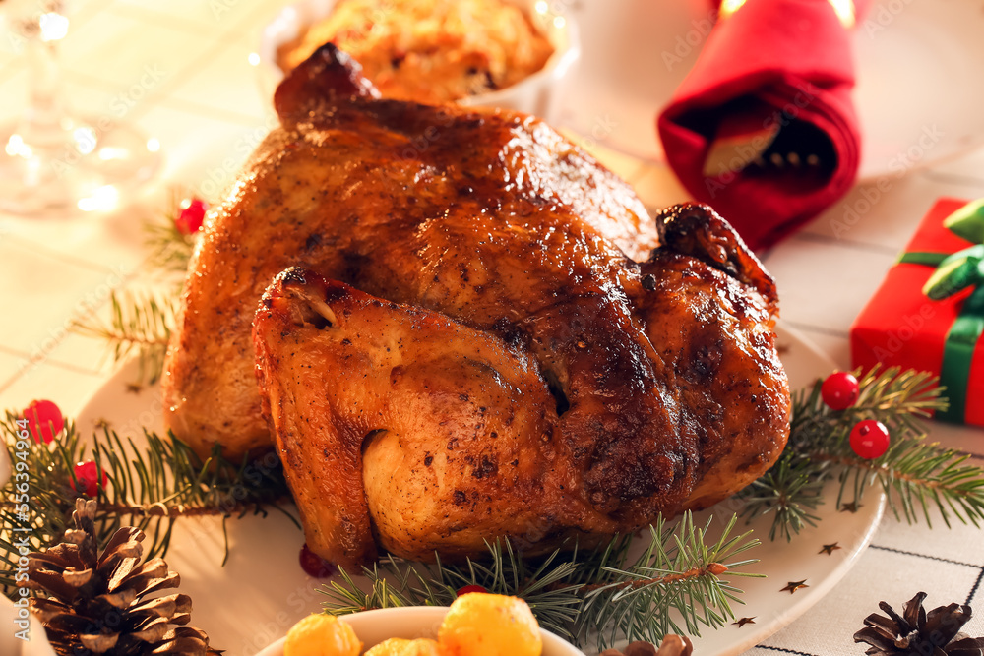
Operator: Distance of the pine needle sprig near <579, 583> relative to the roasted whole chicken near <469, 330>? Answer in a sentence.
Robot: Measured point to point, the roasted whole chicken near <469, 330> and the pine needle sprig near <579, 583> are 95 mm apart.
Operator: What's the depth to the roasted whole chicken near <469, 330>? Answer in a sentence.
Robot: The z-distance from the camera to the roasted whole chicken near <469, 330> is 515 mm.
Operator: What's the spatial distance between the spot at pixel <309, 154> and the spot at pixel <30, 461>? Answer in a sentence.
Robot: The distance separating the spot at pixel <309, 154> and the spot at pixel <30, 461> is roughly 153 mm.
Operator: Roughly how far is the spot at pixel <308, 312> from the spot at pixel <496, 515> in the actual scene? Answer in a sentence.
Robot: In the real scene, the spot at pixel <308, 312> and the spot at pixel <496, 515> are separated by 94 mm, point to point.
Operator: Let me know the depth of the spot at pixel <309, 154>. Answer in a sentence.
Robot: From the viewpoint of this photo, the spot at pixel <309, 154> is 574 mm away.
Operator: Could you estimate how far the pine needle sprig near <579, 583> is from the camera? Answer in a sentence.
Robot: In this image, the depth of the pine needle sprig near <579, 583> is roughly 525 mm.
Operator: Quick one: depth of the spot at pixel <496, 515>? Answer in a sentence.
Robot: The camera's distance to the spot at pixel <496, 515> comes out to 513 mm.
